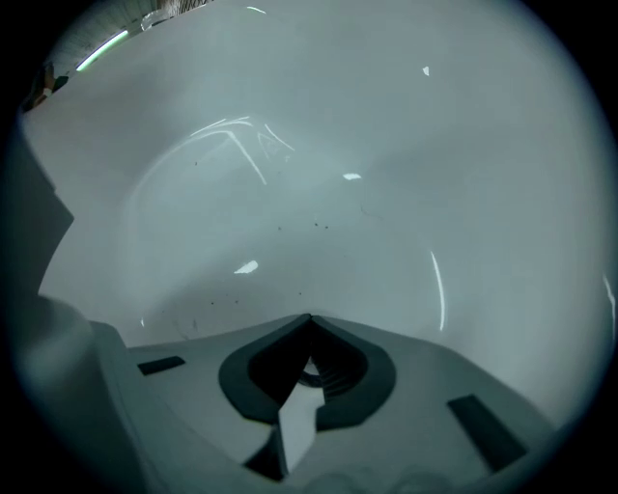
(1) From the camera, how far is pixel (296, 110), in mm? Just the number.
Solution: 209
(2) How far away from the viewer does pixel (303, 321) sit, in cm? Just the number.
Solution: 9.6
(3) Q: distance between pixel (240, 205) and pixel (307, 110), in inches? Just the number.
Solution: 8.0
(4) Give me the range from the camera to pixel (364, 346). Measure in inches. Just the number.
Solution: 2.4
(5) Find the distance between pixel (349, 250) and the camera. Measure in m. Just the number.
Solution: 0.177
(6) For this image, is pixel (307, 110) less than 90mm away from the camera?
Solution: no
